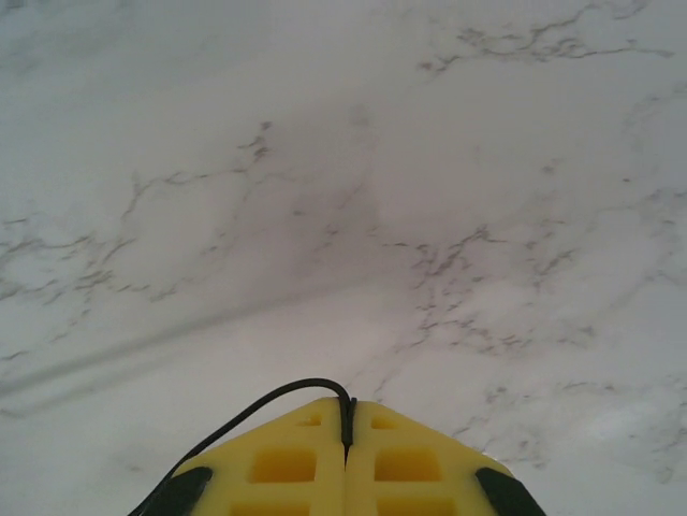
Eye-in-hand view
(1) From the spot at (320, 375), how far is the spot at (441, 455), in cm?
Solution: 9cm
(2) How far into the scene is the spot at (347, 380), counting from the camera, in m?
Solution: 0.16m
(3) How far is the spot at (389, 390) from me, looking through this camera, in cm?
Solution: 16cm
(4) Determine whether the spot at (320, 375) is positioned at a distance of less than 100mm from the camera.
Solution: no
